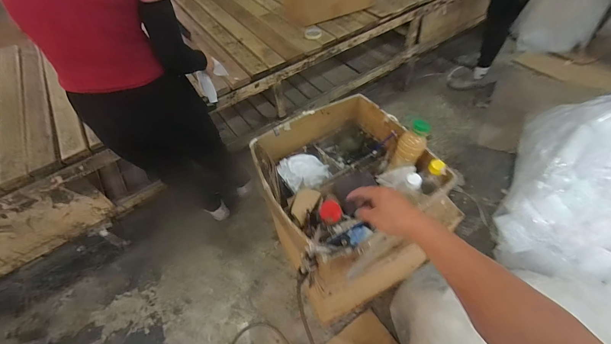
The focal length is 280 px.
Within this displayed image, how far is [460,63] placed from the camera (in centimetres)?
202.4

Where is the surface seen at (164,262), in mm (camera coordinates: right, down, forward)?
(-688, 444, 1375)

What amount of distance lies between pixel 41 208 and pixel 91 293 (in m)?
0.489

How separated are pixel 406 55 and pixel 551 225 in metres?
1.264

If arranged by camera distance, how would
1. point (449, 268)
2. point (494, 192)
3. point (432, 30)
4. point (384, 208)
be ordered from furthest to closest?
point (432, 30)
point (494, 192)
point (384, 208)
point (449, 268)

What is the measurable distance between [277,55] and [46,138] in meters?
1.014

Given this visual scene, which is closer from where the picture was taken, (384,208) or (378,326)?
(384,208)

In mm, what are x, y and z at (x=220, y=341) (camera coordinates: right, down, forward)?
(-353, 703, 1163)

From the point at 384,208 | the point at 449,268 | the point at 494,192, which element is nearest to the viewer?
the point at 449,268

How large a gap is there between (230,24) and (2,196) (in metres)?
1.272

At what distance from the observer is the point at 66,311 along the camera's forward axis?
4.138 ft

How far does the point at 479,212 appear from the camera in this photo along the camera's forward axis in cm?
145.7

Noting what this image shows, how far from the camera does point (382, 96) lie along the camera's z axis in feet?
6.760

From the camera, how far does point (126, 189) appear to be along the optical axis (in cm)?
147.7

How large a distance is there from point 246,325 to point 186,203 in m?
0.663

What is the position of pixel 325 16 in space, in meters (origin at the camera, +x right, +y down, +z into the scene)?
(0.109, -0.847, 1.529)

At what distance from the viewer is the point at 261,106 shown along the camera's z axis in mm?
1677

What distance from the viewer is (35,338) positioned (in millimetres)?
1183

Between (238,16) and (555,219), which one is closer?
(555,219)

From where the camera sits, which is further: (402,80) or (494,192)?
(402,80)

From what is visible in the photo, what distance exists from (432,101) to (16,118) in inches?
87.48

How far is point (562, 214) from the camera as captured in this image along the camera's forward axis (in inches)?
41.16

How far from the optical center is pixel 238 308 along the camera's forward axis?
1240 millimetres
